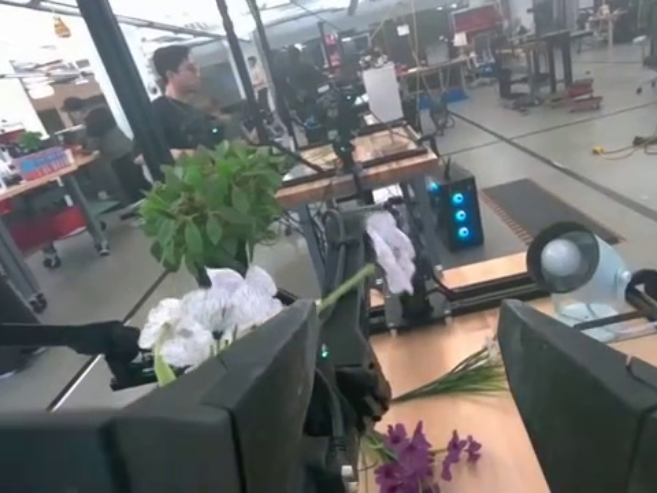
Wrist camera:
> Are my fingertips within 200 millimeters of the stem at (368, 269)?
No
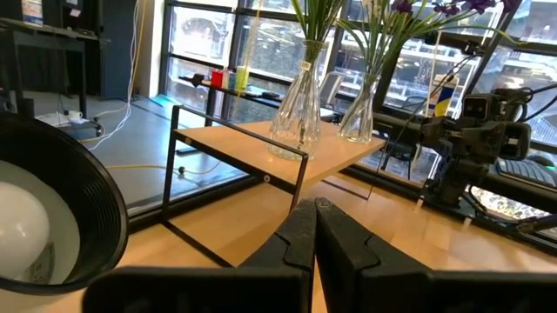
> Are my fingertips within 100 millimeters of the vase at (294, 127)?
No
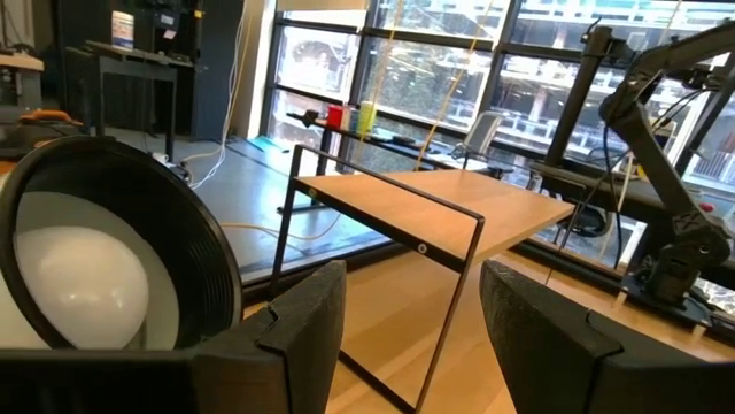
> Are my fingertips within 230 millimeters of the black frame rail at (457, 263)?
Yes
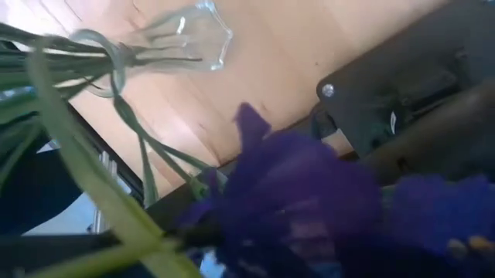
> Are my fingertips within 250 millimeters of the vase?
Yes
